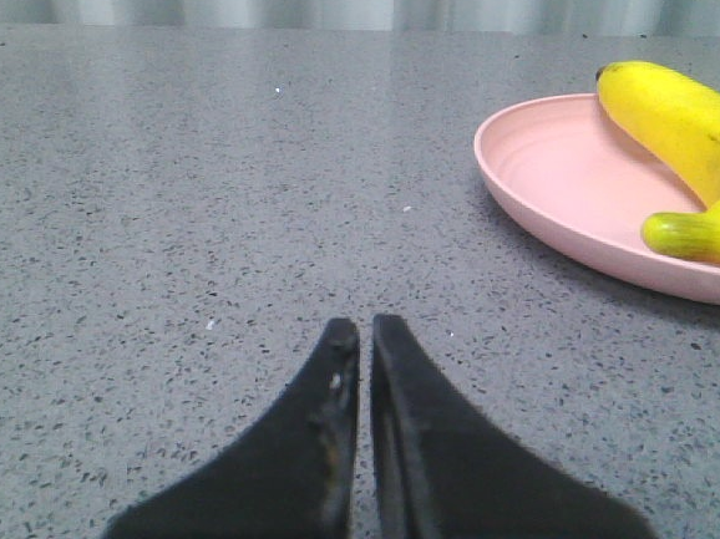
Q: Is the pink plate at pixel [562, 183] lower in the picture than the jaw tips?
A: No.
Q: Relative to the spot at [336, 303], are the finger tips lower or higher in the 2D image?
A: Lower.
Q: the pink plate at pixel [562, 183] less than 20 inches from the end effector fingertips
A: Yes.
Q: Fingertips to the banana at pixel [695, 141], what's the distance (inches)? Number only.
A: 9.8
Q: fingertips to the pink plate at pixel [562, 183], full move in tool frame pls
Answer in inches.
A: 4.3 to the right, 1.1 down, 8.5 forward
